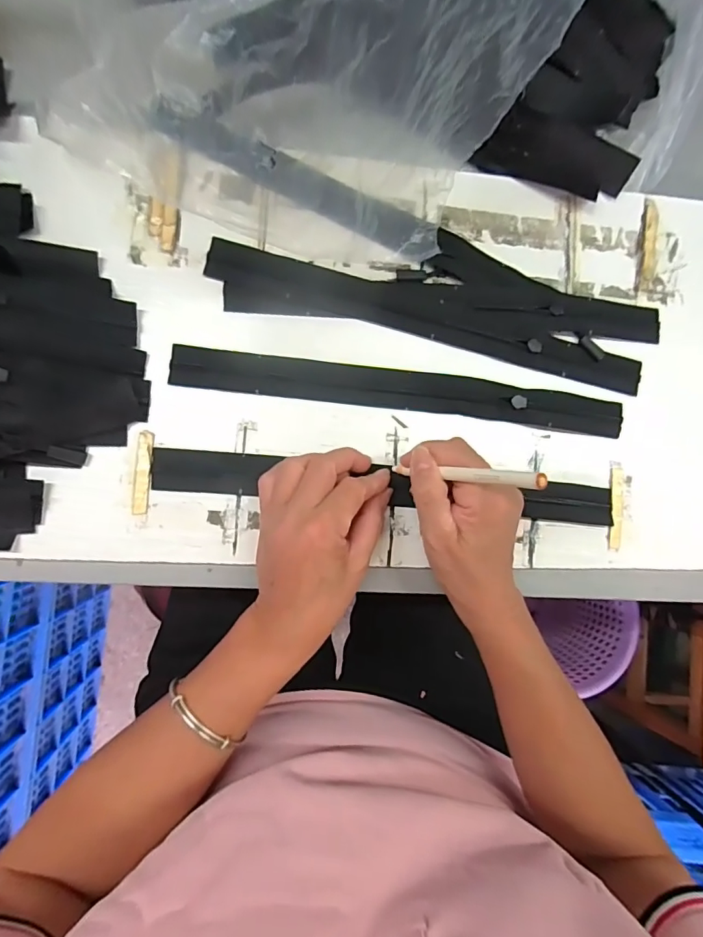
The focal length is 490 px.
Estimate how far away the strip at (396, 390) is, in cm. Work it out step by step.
Edges: (170, 362), (622, 416)
Physical span: about 34.8 cm
Span in pixels = sqrt((622 - 170)^2 + (416 - 362)^2) = 455 px
Depth = focal length * physical span / span in pixels = 490 * 34.8 / 455 = 37.5 cm
